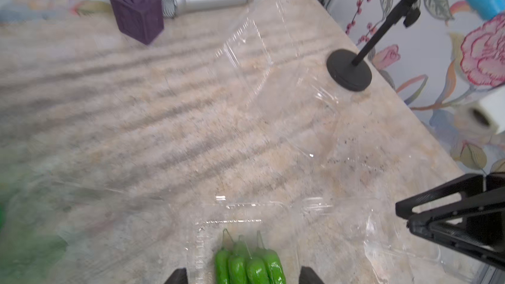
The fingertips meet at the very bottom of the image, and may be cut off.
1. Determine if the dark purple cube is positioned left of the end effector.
yep
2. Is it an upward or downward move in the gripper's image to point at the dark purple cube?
up
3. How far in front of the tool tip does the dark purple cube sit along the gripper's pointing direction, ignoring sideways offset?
approximately 324 mm
